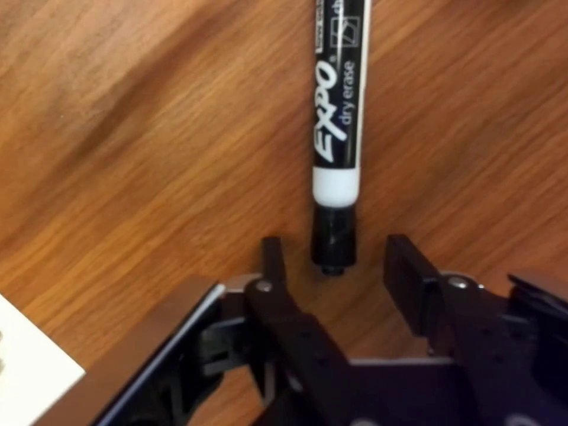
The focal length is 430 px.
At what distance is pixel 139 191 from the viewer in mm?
173

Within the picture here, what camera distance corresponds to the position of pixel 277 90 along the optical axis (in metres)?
0.164

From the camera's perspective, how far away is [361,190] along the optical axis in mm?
175

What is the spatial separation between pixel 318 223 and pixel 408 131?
0.163 ft

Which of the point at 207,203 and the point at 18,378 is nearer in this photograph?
the point at 207,203

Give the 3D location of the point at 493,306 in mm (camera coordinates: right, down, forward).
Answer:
(55, 25, 116)

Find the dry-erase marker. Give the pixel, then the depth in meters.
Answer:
(338, 89), 0.151 meters

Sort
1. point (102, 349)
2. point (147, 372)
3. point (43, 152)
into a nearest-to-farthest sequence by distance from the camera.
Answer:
point (147, 372) < point (43, 152) < point (102, 349)

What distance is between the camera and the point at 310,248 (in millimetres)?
177

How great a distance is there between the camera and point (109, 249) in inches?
7.09

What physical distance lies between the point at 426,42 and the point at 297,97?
0.051m

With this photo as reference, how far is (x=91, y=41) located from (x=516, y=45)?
0.156 meters

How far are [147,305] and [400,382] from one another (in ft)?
0.420

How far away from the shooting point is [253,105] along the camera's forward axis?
16.5cm

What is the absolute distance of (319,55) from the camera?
0.495 ft

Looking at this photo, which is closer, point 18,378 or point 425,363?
point 425,363

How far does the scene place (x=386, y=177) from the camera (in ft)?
0.571

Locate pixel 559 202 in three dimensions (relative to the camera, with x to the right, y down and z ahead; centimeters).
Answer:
(11.0, -0.4, 17.8)
